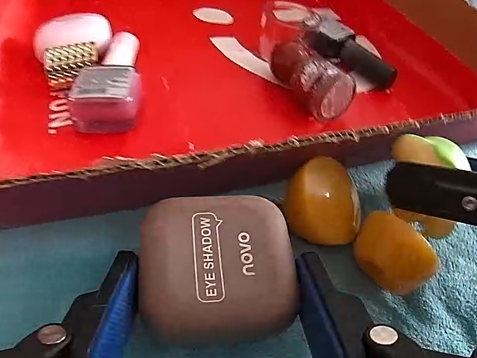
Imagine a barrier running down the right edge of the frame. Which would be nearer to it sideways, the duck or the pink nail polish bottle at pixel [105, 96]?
the duck
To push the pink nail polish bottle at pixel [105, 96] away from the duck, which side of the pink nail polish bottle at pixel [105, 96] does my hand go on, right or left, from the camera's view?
right
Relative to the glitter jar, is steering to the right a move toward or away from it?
toward
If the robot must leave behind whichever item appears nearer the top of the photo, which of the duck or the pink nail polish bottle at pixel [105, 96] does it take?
the duck
